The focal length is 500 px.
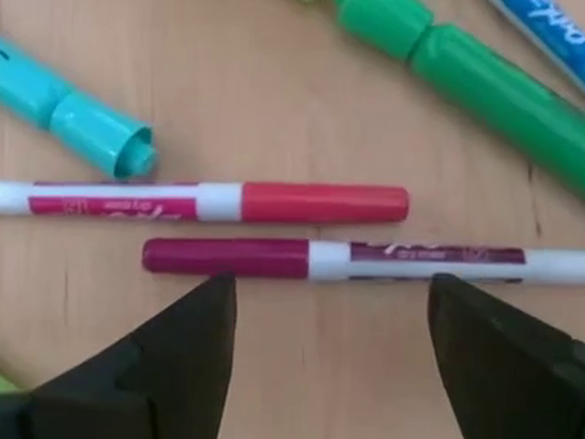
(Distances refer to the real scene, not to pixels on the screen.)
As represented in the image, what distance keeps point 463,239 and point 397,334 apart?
0.037 meters

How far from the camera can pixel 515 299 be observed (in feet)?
0.517

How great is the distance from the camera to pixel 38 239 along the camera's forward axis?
15.7 centimetres

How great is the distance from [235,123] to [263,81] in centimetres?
1.6

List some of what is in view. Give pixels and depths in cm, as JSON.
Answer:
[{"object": "dark magenta marker", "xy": [384, 262], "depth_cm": 14.5}, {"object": "thick green marker", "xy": [530, 118], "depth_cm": 14.5}, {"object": "red marker", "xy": [170, 199], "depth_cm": 14.3}, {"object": "blue marker", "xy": [575, 55], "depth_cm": 14.9}]

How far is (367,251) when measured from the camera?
0.146 metres

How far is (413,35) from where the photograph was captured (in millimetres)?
148

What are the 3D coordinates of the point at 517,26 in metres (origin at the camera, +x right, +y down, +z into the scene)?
(0.069, -0.059, 0.154)

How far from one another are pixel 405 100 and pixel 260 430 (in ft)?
0.371

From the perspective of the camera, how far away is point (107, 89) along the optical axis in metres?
0.155

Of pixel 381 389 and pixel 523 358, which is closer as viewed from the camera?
pixel 523 358

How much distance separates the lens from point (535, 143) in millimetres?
147

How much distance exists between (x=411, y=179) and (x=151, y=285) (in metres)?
0.089

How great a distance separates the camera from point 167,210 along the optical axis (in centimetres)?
14.4

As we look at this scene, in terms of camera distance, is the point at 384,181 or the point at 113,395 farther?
the point at 384,181

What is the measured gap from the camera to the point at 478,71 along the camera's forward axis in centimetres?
14.5

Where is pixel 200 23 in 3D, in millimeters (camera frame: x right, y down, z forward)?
(-29, -62, 157)
